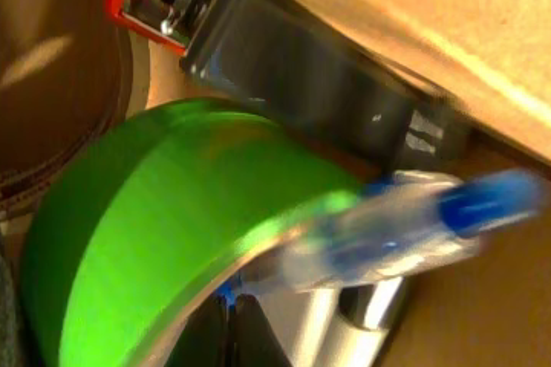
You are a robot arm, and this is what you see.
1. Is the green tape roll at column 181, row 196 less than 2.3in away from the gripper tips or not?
Yes.
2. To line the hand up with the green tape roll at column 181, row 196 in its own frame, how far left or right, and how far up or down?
Left by 0.4in and up by 0.9in.
